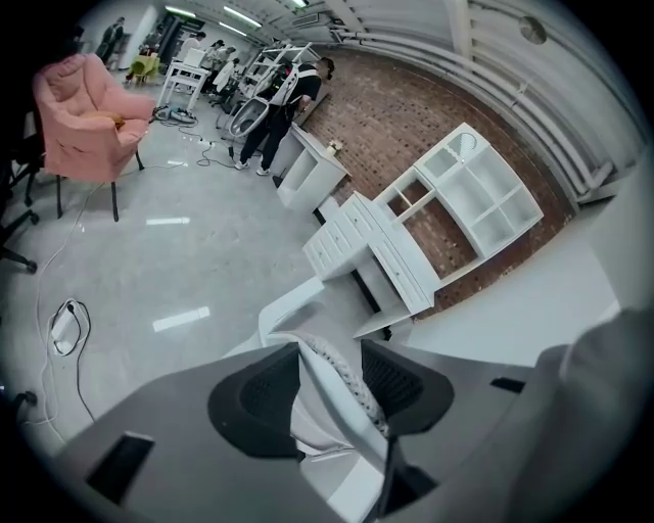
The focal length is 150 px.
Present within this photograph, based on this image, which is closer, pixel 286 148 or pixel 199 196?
pixel 199 196

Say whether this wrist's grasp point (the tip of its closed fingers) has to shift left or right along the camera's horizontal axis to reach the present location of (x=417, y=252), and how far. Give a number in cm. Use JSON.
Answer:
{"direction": "right", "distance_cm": 82.3}

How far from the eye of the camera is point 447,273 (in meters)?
1.308

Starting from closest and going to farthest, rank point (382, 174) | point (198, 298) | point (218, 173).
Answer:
point (198, 298) → point (218, 173) → point (382, 174)

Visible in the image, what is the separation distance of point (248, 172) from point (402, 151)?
1802 millimetres

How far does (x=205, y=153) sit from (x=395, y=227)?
2.247 m

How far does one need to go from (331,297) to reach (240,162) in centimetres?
186.1

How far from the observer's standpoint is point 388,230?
1.134 metres

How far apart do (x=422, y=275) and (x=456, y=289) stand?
1.766 feet

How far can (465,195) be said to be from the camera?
106.3cm

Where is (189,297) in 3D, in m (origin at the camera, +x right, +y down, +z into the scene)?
(-0.738, 0.173, 0.645)

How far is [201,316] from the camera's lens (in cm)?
64.6

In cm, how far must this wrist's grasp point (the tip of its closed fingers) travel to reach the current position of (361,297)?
169.5

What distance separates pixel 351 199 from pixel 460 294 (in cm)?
138.1

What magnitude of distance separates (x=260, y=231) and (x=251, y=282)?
0.504 m

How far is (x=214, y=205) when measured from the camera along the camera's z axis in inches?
41.18

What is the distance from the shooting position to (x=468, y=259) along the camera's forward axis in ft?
3.854

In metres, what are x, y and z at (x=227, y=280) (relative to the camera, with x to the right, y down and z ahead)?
(-0.625, 0.095, 0.846)

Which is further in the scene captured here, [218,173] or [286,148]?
[286,148]

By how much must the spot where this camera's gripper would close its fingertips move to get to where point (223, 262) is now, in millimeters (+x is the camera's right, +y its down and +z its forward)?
(-695, -73, 778)

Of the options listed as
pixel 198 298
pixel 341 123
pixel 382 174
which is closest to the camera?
pixel 198 298

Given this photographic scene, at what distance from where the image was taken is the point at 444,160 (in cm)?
99.9

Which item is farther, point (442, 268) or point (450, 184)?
point (442, 268)

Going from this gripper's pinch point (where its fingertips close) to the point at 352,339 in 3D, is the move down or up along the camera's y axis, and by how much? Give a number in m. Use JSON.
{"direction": "down", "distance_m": 0.606}

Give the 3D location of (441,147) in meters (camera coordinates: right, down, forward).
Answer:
(0.927, -0.971, 0.926)

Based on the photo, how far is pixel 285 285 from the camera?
112.5 centimetres

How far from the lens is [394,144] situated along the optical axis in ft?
4.589
